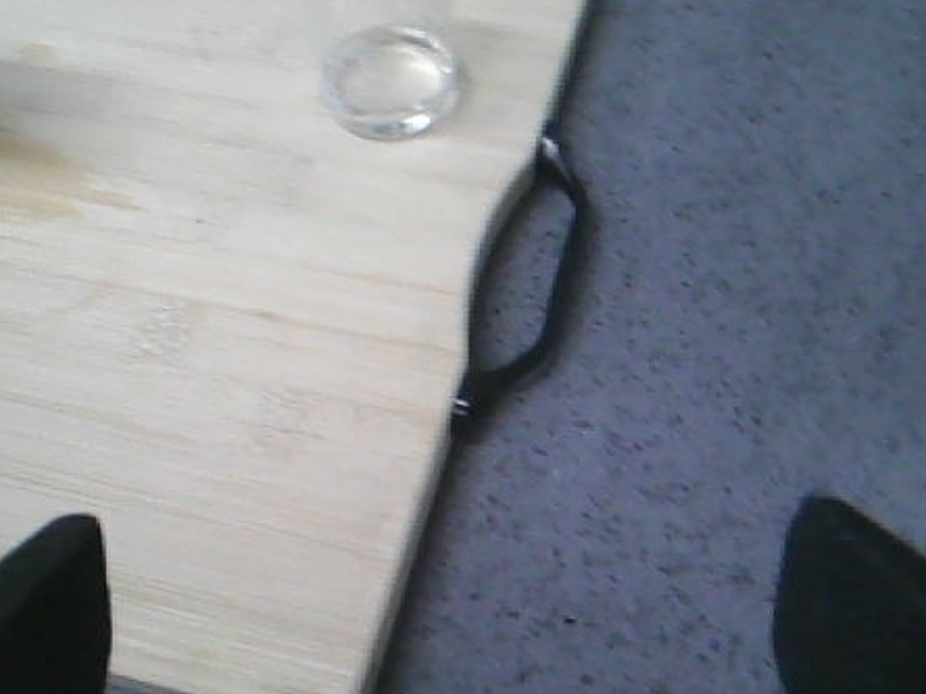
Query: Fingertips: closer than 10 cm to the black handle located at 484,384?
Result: No.
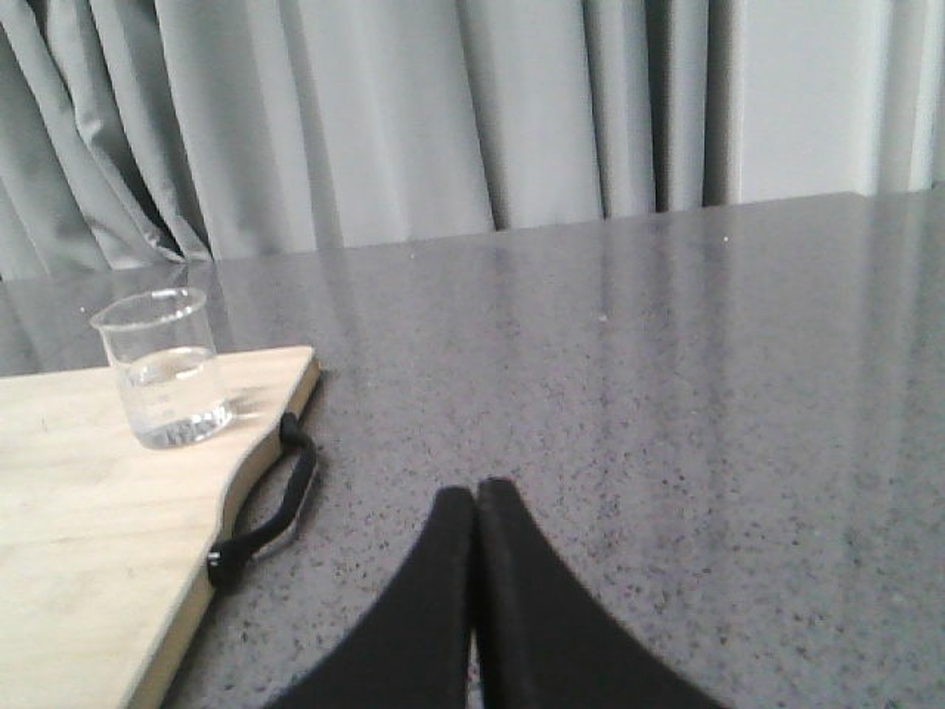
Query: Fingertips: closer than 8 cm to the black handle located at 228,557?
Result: No.
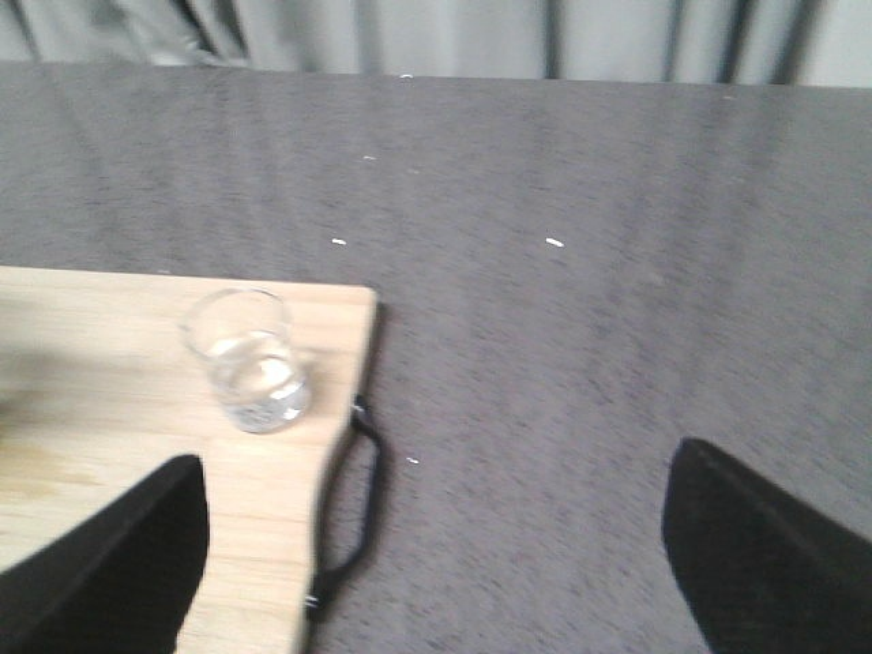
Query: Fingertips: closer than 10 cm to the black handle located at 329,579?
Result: No.
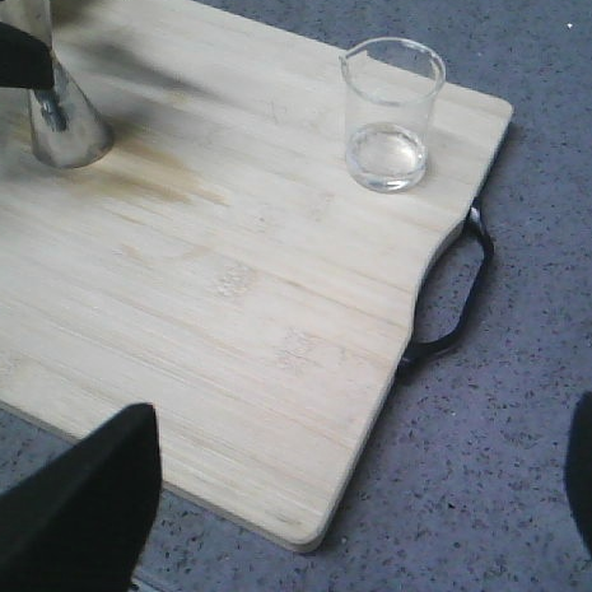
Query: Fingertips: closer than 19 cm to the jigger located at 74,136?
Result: No.
